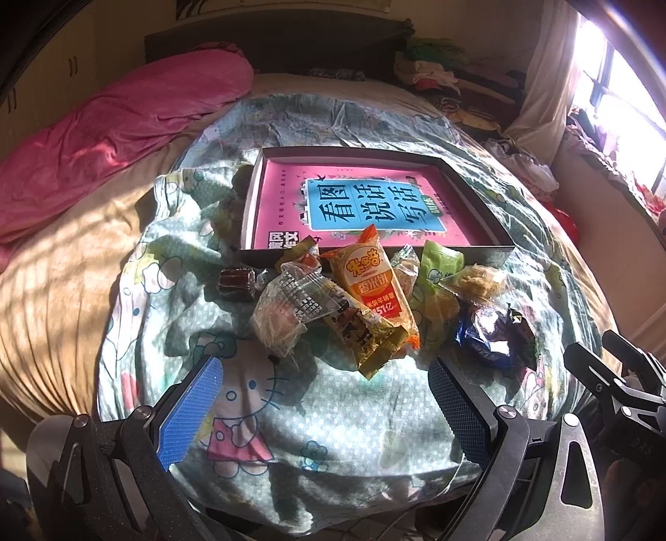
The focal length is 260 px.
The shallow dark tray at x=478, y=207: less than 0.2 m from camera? no
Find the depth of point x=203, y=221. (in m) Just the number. 0.274
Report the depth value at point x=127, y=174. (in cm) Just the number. 37.1
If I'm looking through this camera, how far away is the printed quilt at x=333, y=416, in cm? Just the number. 16.6
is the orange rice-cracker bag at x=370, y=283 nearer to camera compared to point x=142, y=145 yes
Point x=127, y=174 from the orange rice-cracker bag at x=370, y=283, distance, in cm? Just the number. 52.9
